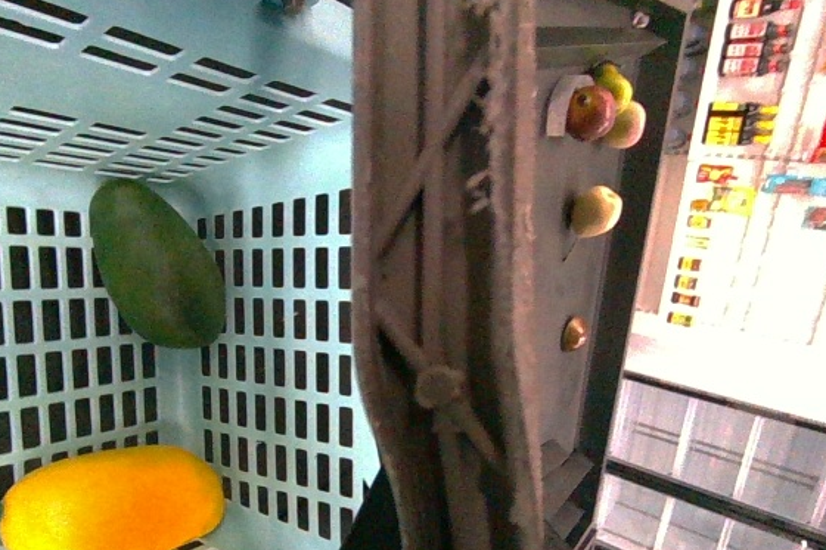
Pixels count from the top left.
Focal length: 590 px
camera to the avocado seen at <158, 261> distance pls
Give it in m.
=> approx. 0.304 m
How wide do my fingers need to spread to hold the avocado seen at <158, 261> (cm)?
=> approx. 5.6 cm
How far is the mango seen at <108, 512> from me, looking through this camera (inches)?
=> approx. 11.7 in
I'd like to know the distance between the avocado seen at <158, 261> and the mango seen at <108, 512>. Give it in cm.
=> approx. 13.1 cm
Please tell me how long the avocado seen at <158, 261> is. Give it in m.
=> approx. 0.098 m
